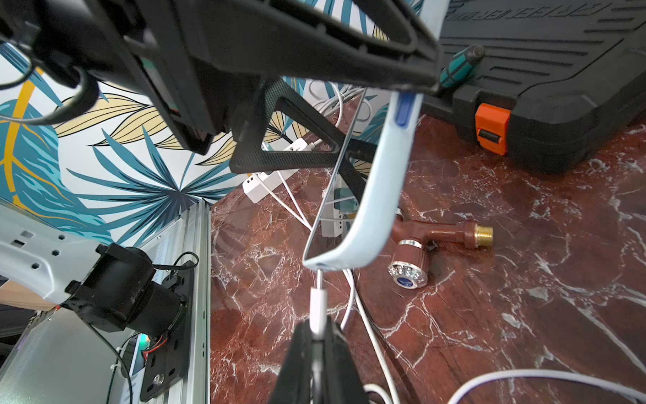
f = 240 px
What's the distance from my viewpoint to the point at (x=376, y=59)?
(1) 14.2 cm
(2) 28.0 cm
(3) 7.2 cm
3
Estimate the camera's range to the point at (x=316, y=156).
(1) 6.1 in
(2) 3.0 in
1
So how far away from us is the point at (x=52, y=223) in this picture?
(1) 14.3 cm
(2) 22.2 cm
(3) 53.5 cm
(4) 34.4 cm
3
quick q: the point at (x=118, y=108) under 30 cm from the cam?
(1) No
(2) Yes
1
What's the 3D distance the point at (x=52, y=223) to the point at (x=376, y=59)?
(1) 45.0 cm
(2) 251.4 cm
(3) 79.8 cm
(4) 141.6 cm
3
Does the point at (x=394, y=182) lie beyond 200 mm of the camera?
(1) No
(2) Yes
1
